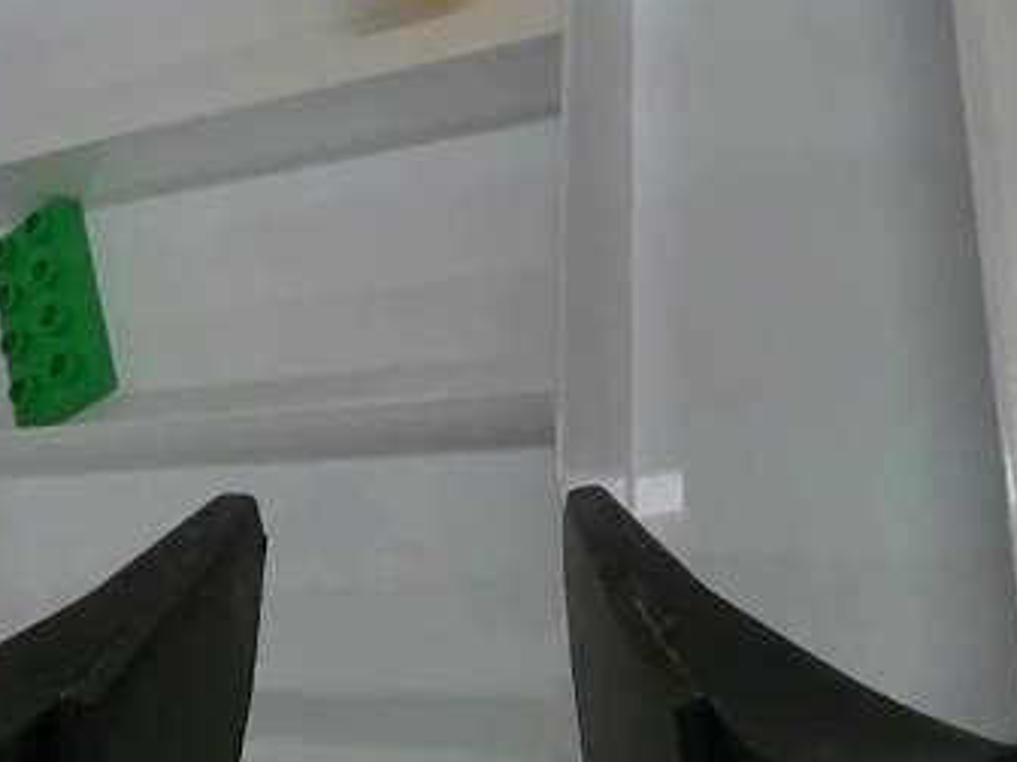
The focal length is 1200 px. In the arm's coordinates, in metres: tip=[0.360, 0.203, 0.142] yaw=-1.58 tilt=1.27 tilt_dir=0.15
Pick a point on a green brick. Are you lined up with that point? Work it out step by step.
Green brick: at (55, 340)
Spot straight below the gripper: (695, 628)
Gap right in the picture: about -0.174 m
Gap up in the picture: about 0.091 m
Picture right, in the arm's axes = (cos(yaw), sin(yaw)) = (cos(-1.58), sin(-1.58)) = (-0.009, -1.000)
Picture up, in the arm's axes = (-sin(yaw), cos(yaw)) = (1.000, -0.009)
Move = gap right * picture right + gap up * picture up = -0.174 * (-0.009, -1.000) + 0.091 * (1.000, -0.009) = (0.093, 0.173) m
New position = tip + move = (0.360, 0.203) + (0.093, 0.173) = (0.453, 0.376) m
Length of the move = sqrt(0.093^2 + 0.173^2) = 0.196 m
Lined up (within 0.02 m)? 0.196 >= 0.02, so no
